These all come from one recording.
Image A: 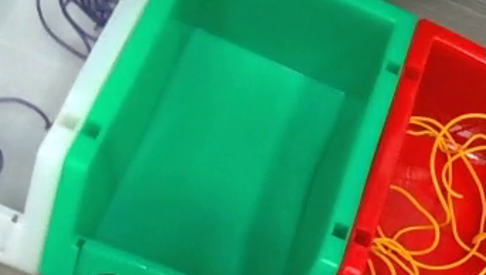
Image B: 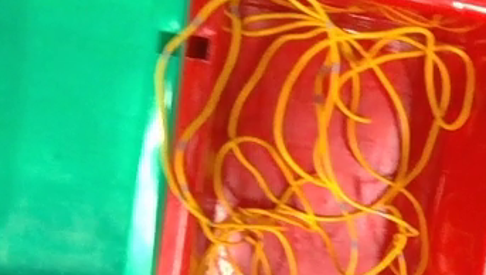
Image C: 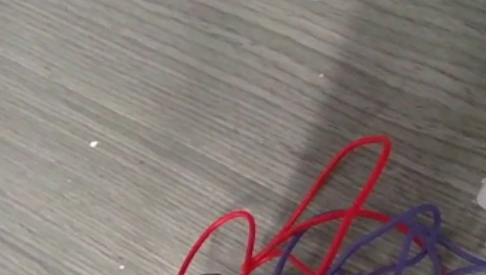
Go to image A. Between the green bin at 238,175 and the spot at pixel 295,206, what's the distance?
Close to 3.6 centimeters.
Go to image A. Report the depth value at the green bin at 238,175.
About 34.5 centimeters.
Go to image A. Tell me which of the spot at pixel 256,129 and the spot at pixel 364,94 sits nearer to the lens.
The closer one is the spot at pixel 364,94.
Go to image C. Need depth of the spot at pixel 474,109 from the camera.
Somewhere near 16.6 centimeters.
